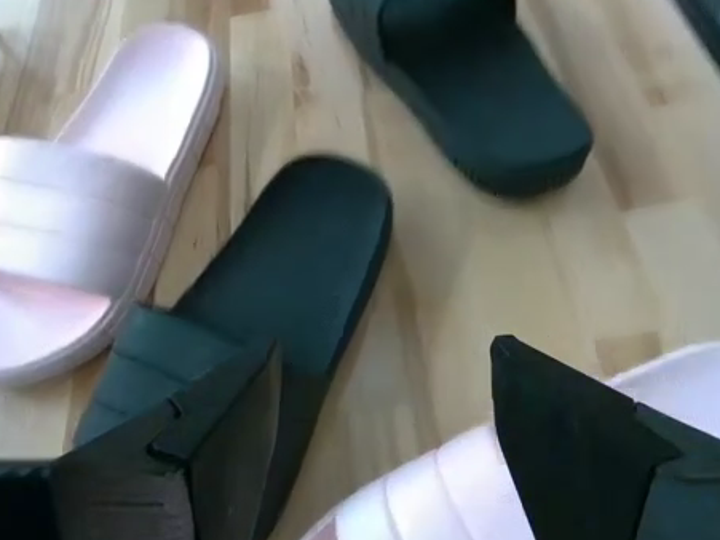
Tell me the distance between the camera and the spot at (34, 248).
approximately 25 cm

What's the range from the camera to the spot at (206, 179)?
approximately 33 cm

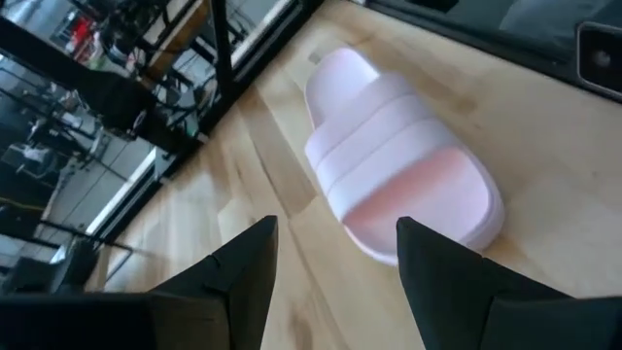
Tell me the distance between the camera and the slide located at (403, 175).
approximately 21 cm

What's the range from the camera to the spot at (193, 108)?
approximately 57 cm

